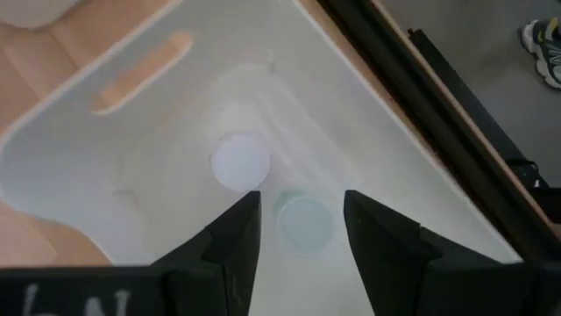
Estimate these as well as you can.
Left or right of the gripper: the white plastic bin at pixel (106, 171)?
Left

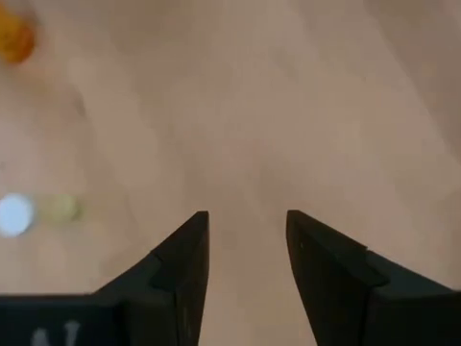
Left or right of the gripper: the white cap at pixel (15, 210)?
Left

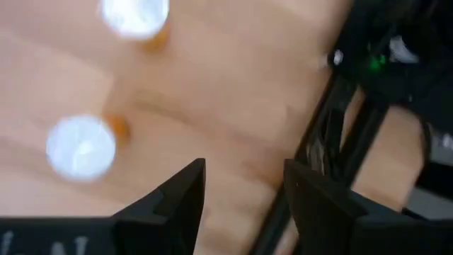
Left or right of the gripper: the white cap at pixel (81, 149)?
Left

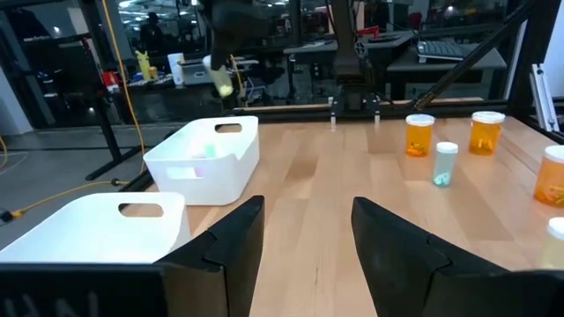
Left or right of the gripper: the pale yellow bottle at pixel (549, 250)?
Right

